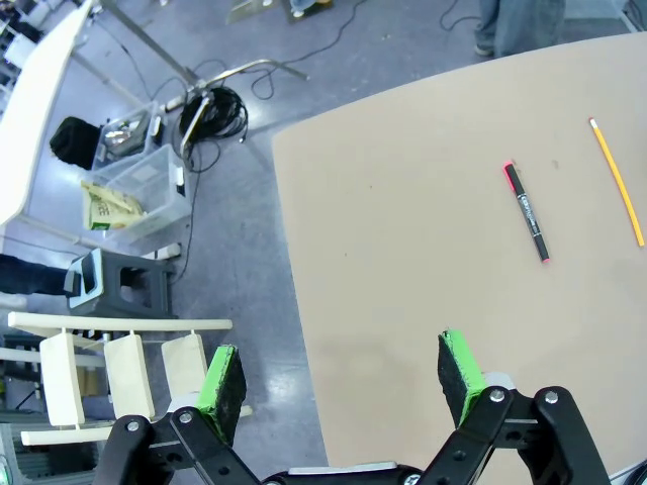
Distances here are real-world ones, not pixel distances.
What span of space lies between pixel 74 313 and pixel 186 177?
0.908 m

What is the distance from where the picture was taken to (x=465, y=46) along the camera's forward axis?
57.75 inches

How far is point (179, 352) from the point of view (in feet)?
4.437

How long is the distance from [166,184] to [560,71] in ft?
6.065

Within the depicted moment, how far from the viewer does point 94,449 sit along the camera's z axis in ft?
4.836

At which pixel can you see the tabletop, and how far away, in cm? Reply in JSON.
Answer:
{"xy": [425, 263], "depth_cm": 43.0}

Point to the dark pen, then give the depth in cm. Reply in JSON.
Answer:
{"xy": [527, 212], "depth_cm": 39.0}

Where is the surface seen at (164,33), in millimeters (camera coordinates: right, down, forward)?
(-1287, -1735, 2437)

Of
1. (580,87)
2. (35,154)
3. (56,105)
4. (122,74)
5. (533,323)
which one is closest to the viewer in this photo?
(533,323)

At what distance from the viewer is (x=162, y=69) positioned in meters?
2.285

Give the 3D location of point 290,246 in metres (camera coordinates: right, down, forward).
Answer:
(-0.043, -0.001, 0.498)

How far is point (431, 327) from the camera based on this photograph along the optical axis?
409 millimetres

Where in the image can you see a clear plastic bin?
(143,191)

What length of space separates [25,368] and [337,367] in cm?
252.2

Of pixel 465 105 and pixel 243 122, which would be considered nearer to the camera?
pixel 465 105

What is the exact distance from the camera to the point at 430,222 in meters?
0.439

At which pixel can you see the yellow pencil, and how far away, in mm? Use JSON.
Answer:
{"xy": [620, 183], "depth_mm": 354}

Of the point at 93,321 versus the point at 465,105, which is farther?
the point at 93,321

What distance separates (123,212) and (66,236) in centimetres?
46.7

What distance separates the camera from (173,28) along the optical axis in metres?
2.396

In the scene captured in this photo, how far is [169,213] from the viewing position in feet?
5.648
